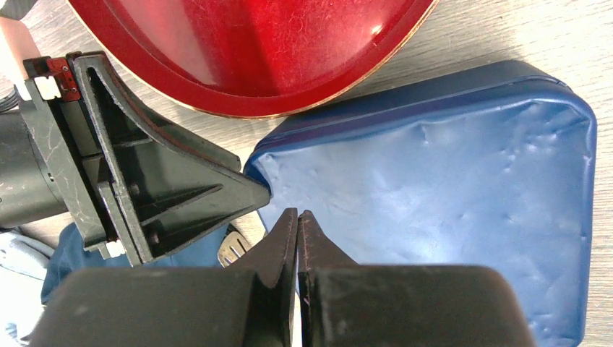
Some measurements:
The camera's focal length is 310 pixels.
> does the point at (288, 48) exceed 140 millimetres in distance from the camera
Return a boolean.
true
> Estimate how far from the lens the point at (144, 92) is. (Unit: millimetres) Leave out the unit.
286
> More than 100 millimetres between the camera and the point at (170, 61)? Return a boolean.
true
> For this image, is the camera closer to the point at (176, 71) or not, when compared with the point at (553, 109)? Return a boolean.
false
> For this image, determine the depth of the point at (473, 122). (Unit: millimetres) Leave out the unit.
147
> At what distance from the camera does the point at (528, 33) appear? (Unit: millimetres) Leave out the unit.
180
